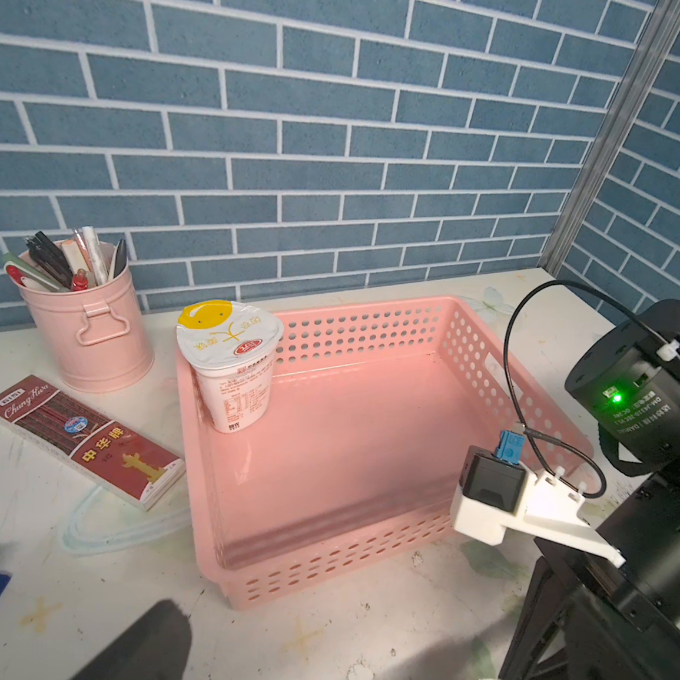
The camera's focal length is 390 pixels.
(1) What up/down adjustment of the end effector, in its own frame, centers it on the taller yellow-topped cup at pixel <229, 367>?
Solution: Down 2 inches.
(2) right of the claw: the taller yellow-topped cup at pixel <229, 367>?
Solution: No.
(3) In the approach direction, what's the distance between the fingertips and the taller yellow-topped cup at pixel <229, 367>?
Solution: 9 inches.
